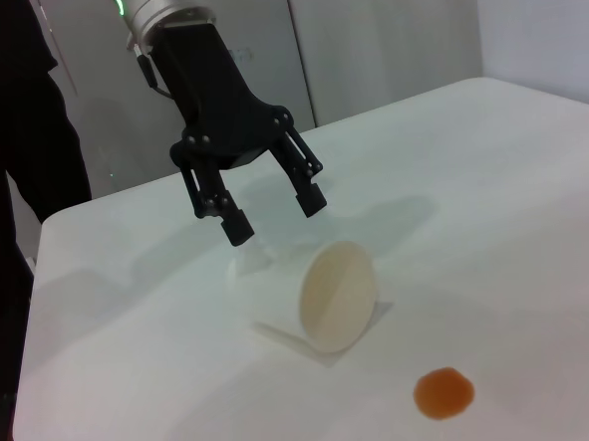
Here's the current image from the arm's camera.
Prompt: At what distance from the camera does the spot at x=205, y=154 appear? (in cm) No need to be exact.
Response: 38

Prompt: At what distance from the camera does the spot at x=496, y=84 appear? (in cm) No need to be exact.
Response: 80

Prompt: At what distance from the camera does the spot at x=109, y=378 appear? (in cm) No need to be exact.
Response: 41

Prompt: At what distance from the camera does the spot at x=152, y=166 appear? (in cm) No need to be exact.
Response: 209

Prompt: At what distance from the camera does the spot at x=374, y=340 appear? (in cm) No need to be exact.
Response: 39

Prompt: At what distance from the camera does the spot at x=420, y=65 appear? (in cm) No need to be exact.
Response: 137

